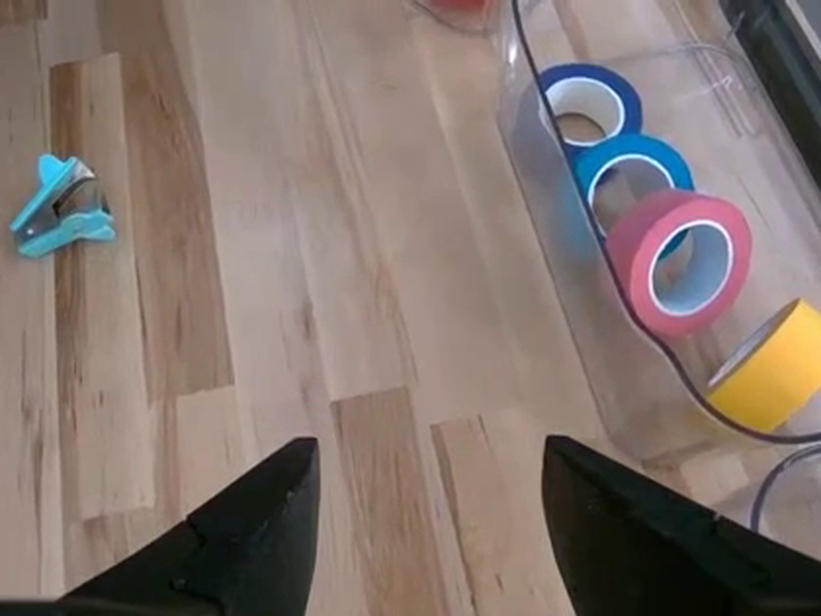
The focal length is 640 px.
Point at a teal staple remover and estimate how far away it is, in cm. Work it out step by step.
Pixel: (65, 216)
Opposite edges: (45, 155), (66, 242)
Apparent size = √((66 − 45)² + (242 − 155)²) = 89 px
True size ≈ 4.8 cm
Depth = focal length × true size / apparent size = 640 × 4.8 / 89 = 34.5 cm
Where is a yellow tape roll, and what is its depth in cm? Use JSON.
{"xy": [782, 364], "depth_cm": 24.0}
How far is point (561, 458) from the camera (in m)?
0.10
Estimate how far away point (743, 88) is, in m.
0.36
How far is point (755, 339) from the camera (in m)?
0.26
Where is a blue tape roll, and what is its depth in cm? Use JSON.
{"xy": [630, 147], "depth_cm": 29.1}
